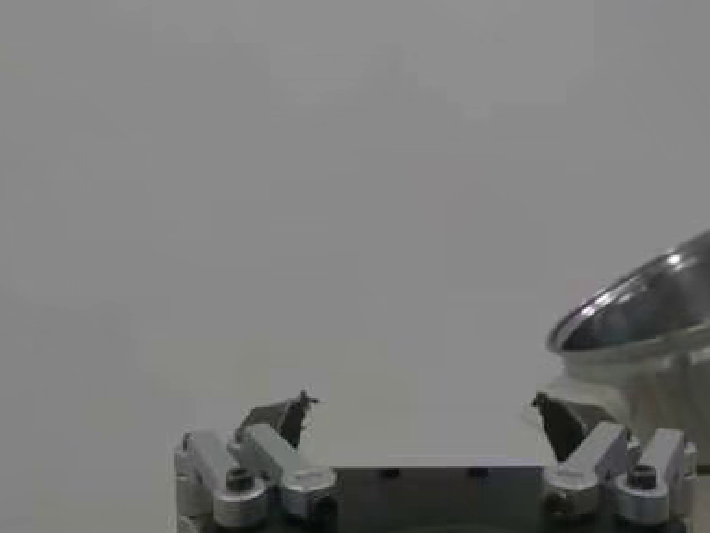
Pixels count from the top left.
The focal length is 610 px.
Pixel <95, 124> is how far from pixel <244, 100> in mm?
About 153 mm.
Report the depth value at pixel <244, 100>. Use mm.
It's roughly 647 mm from the lens.
dist pixel <359, 276> to pixel <581, 136> in mm?
About 292 mm.
How far away from the viewer does pixel <590, 180> sit in mm?
659 mm, roughly.
